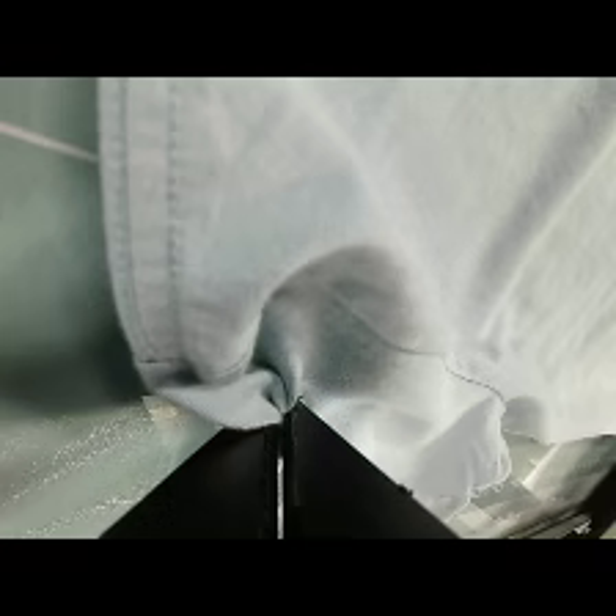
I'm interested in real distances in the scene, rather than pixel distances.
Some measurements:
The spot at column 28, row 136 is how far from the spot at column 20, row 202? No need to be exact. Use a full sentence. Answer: As the crow flies, the spot at column 20, row 202 to the spot at column 28, row 136 is 0.01 m.
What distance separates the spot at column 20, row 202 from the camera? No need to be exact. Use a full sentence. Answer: From the viewpoint of this photo, the spot at column 20, row 202 is 0.10 m away.
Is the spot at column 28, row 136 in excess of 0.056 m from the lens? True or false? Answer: True
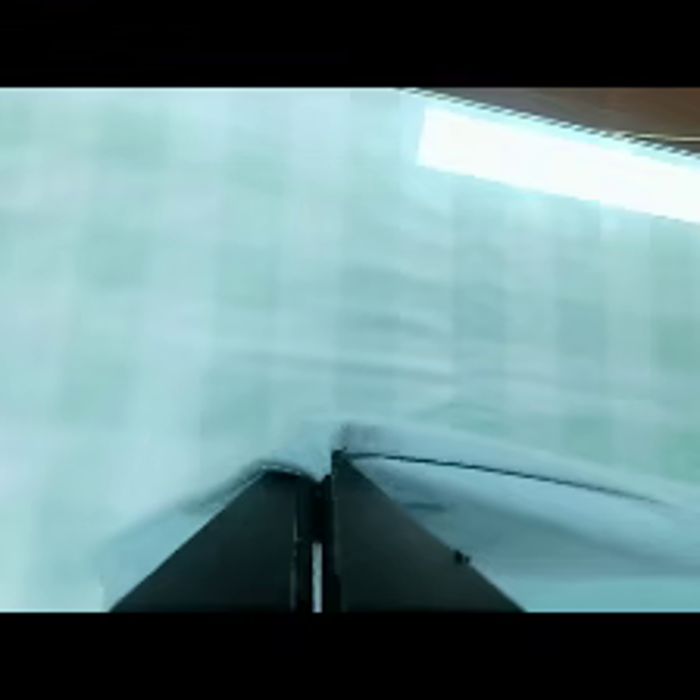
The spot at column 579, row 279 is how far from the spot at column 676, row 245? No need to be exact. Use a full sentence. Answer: As the crow flies, the spot at column 676, row 245 to the spot at column 579, row 279 is 0.09 m.
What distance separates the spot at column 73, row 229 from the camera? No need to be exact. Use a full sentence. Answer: From the viewpoint of this photo, the spot at column 73, row 229 is 0.43 m away.
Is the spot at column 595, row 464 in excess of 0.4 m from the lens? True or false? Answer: True
